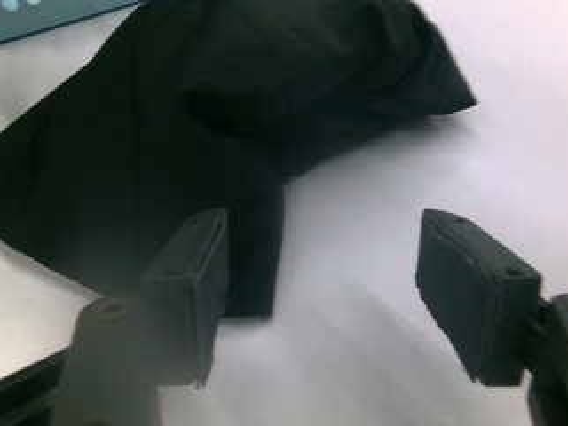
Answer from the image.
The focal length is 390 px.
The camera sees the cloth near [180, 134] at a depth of 14.0 cm.
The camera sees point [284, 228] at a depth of 15.2 cm.
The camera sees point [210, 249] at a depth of 7.9 cm.
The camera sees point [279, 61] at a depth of 13.3 cm.
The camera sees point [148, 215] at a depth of 14.3 cm.
